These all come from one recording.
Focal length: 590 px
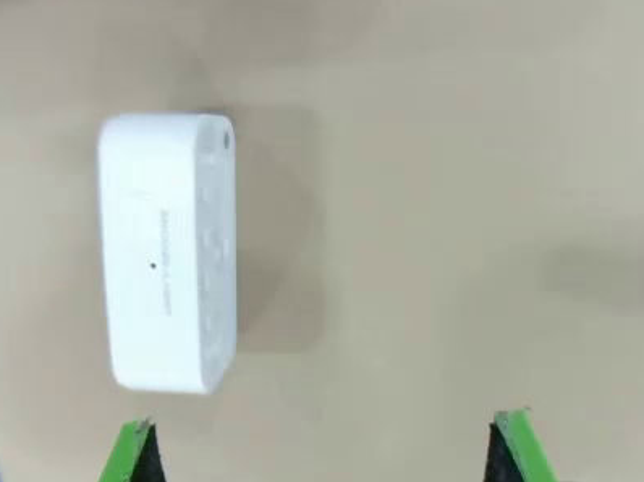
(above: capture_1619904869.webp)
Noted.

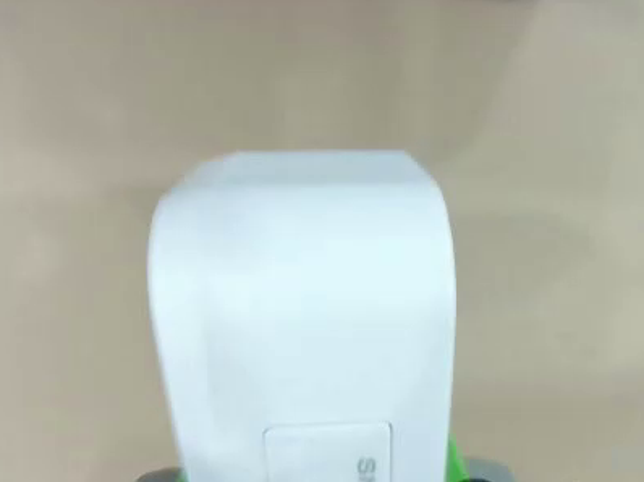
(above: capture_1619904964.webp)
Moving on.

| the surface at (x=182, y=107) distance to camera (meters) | 0.258 |
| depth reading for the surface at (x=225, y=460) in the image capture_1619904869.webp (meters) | 0.346 |
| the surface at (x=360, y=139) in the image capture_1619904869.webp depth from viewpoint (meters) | 0.302 |
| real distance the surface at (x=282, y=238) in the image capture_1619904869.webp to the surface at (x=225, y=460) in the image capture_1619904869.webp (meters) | 0.146 |
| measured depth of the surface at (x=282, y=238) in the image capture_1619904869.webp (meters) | 0.316 |
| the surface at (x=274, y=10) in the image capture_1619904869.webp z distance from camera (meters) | 0.296 |
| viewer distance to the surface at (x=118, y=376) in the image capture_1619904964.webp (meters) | 0.257 |
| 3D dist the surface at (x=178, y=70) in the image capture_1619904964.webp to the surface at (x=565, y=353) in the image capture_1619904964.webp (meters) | 0.228 |
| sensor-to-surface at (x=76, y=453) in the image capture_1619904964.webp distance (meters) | 0.256 |
